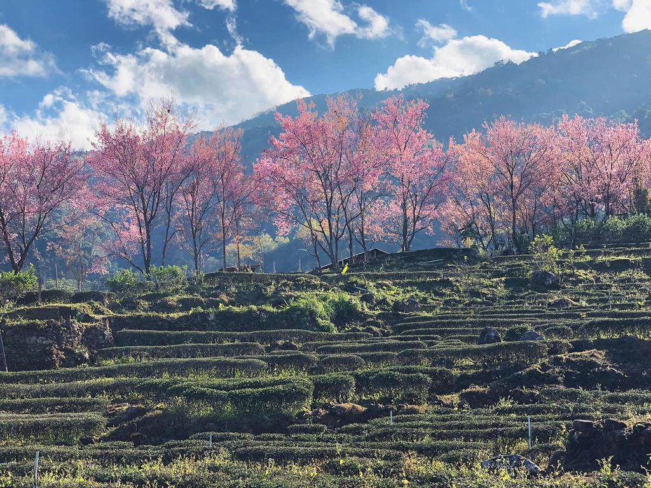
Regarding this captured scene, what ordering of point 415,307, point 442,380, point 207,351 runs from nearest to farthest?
point 442,380, point 207,351, point 415,307

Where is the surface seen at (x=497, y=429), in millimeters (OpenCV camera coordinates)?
(4711, 5077, 15469)

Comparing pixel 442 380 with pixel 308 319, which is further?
pixel 308 319

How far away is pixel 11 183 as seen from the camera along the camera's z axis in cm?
3372

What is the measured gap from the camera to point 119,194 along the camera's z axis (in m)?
38.9

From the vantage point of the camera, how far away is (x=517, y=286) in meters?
33.9

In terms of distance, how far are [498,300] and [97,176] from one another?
28161mm

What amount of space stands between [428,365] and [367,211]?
55.1m

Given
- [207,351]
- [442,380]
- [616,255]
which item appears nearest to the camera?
[442,380]

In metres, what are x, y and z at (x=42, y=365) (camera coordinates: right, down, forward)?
(-11.84, 5.06, 23.59)

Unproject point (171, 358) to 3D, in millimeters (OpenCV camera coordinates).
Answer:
(-6552, 4870, 24094)

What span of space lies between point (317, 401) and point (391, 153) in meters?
30.1

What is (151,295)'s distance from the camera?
2997cm

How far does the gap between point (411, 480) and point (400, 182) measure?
36518 millimetres

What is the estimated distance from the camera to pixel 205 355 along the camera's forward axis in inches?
965

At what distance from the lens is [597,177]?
51.0 m

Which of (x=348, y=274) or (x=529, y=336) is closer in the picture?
(x=529, y=336)

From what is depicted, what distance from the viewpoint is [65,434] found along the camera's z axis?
17.6 metres

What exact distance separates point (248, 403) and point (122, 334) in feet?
33.5

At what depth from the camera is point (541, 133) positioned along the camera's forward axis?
51.5 metres

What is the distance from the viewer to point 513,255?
41.1m

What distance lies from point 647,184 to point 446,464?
50.8 meters

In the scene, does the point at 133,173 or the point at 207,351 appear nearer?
the point at 207,351
